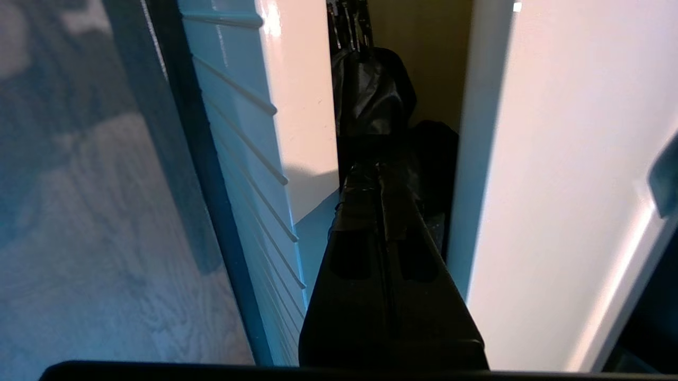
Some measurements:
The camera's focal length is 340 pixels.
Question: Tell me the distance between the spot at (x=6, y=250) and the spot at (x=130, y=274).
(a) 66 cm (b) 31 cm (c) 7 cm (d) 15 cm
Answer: d

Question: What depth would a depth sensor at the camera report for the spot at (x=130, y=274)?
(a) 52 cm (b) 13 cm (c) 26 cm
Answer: a

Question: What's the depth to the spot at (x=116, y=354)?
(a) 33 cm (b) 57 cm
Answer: b

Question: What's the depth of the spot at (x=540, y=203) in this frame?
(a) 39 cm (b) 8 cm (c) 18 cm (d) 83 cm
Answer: c

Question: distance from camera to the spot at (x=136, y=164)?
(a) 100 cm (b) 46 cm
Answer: b

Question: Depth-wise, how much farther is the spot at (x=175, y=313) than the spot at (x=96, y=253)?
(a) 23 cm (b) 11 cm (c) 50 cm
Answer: b

